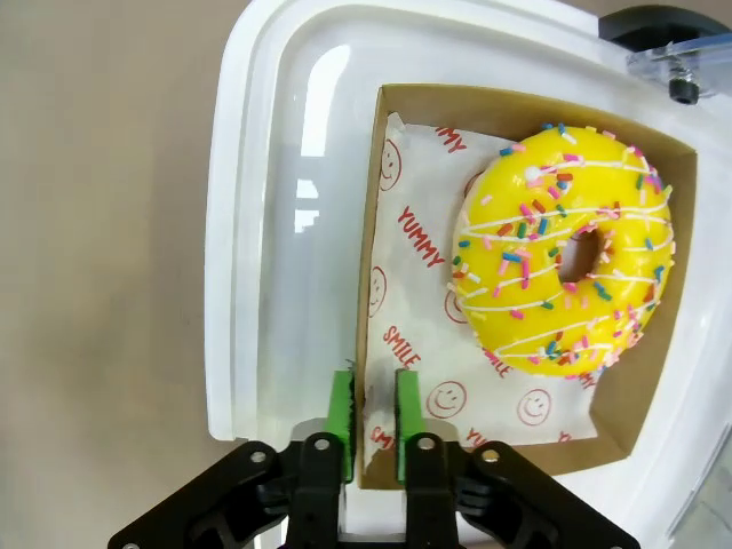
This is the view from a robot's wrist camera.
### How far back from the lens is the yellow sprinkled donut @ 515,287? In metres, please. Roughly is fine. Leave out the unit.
0.13

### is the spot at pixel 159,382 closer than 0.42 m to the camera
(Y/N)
Y.

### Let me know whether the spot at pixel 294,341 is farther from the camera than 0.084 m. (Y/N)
Y.

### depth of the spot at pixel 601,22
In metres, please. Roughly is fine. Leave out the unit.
0.11

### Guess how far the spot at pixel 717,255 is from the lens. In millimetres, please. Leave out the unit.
166

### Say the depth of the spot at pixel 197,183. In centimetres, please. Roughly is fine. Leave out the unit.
15

